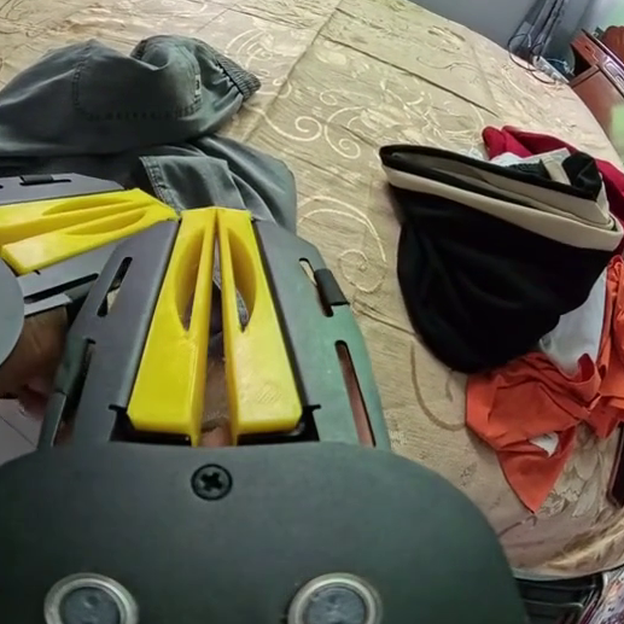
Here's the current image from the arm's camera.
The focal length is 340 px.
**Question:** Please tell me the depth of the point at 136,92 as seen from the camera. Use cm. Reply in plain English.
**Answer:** I'd say 35.7cm.

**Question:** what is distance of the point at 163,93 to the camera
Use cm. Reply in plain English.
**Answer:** 37.8cm or so.

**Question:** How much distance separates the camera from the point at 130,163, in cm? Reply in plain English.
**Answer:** 41.8cm, roughly.

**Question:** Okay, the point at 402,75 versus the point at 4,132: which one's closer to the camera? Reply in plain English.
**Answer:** The point at 4,132, it seems.

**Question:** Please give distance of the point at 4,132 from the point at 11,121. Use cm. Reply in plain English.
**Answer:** 2.0cm

